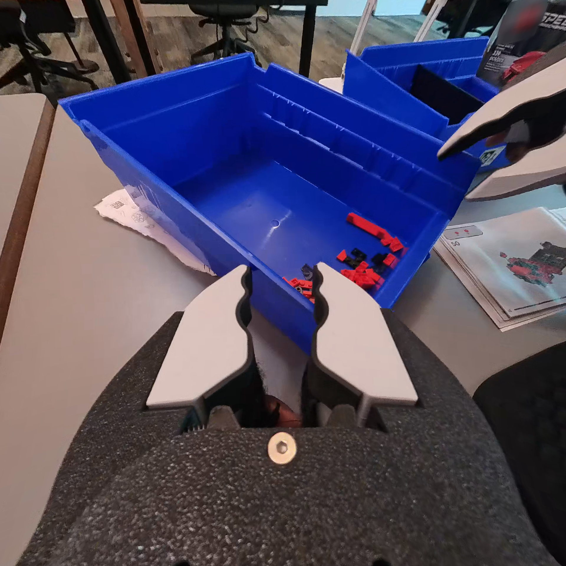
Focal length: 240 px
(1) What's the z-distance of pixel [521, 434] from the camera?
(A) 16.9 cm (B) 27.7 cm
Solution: A
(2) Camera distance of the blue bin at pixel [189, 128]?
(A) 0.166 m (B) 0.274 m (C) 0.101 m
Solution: B
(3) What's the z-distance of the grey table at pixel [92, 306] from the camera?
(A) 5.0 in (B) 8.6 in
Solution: B
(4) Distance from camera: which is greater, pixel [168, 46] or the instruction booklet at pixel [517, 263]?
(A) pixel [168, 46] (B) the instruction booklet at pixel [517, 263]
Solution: A
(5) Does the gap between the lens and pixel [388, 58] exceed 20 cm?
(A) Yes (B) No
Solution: A
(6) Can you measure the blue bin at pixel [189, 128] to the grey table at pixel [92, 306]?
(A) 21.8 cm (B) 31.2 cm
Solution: A
